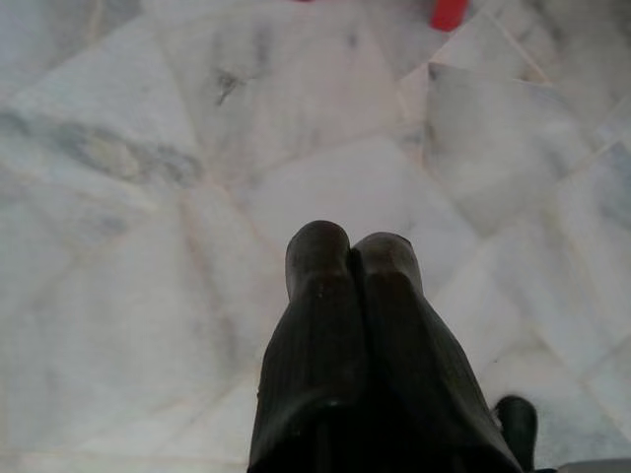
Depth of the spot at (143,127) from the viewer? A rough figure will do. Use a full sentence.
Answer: Looking through the camera, the spot at (143,127) is about 68 centimetres away.
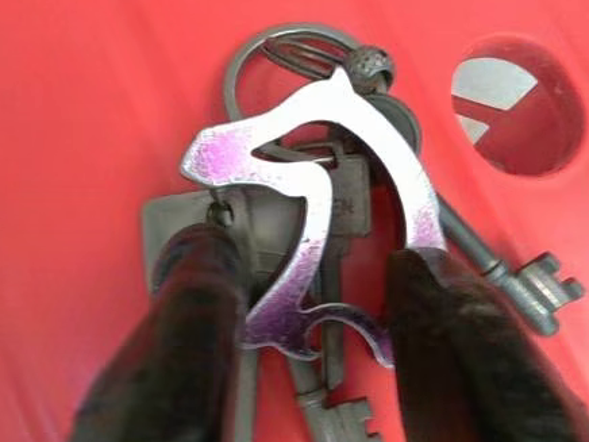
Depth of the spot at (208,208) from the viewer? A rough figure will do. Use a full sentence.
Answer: Looking through the camera, the spot at (208,208) is about 11 centimetres away.
